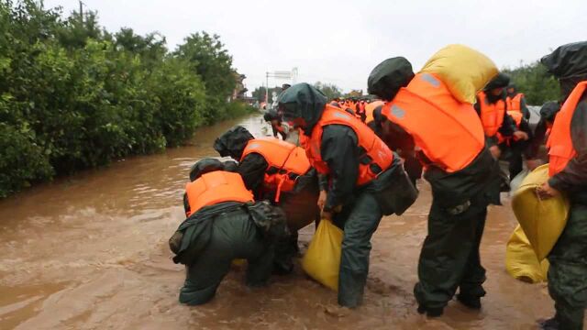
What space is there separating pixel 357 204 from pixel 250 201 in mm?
811

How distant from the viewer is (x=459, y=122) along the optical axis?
9.22ft

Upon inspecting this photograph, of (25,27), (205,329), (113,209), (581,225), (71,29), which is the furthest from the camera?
(71,29)

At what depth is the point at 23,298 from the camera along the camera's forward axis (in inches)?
144

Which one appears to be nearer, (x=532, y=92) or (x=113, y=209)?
(x=113, y=209)

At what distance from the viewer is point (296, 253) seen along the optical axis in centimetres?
459

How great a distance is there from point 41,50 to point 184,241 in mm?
5997

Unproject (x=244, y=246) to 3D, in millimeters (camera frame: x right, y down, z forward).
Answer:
(-353, 584, 3369)

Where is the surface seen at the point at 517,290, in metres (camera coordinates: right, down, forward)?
(1.79, 1.00, 3.73)

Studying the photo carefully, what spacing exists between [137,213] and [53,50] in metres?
4.01

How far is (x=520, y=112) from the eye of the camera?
243 inches

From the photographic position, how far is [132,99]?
1123 cm

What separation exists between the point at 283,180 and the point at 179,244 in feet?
3.64

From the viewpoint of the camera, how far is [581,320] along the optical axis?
2697mm

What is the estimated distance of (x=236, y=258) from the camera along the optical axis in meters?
3.42

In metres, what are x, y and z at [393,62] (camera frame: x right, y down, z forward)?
(0.67, -0.68, 3.12)

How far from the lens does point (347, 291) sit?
340 cm

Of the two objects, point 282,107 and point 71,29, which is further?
point 71,29

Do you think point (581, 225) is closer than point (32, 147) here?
Yes

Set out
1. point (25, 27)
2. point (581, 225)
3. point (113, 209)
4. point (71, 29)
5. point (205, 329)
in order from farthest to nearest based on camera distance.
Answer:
point (71, 29)
point (25, 27)
point (113, 209)
point (205, 329)
point (581, 225)

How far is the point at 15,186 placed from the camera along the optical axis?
23.3 ft

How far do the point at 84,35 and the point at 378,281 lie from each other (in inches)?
795

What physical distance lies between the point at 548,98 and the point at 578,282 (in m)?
20.9
